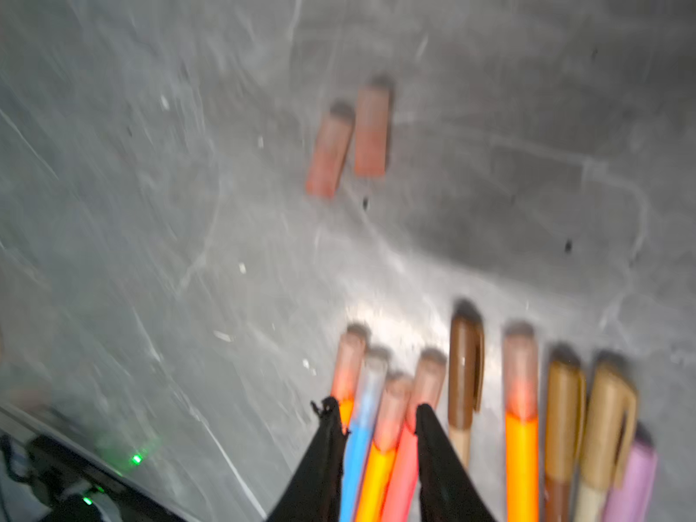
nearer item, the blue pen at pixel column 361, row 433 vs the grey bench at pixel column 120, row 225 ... blue pen
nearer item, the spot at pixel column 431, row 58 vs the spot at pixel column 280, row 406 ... spot at pixel column 431, row 58
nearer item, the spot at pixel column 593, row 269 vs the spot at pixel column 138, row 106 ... spot at pixel column 593, row 269
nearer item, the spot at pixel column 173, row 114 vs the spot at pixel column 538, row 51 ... spot at pixel column 538, row 51
